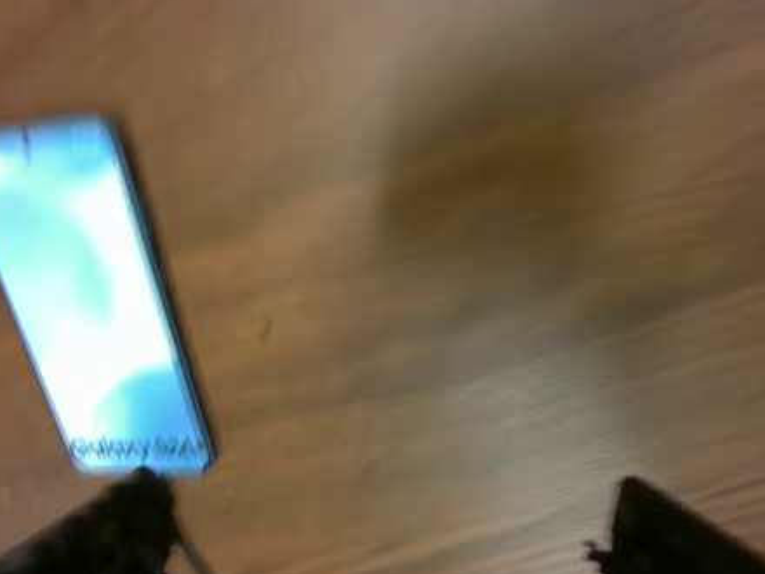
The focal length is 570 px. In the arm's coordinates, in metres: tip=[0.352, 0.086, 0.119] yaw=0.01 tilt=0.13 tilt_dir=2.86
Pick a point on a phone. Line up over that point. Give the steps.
Phone: at (49, 186)
Spot straight below the gripper: (442, 261)
Gap right in the picture ≈ -0.151 m
Gap up in the picture ≈ 0.025 m
Picture right, in the arm's axes = (cos(yaw), sin(yaw)) = (cos(0.01), sin(0.01)) = (1.000, 0.010)
Picture up, in the arm's axes = (-sin(yaw), cos(yaw)) = (-0.010, 1.000)
Move = gap right × picture right + gap up × picture up = -0.151 × (1.000, 0.010) + 0.025 × (-0.010, 1.000) = (-0.151, 0.023) m
Goal = tip + move = (0.352, 0.086) + (-0.151, 0.023) = (0.201, 0.109) m
Length of the move = √((-0.151)² + 0.023²) = 0.153 m
Already lined up (within 0.02 m)? 0.153 ≥ 0.02, so no
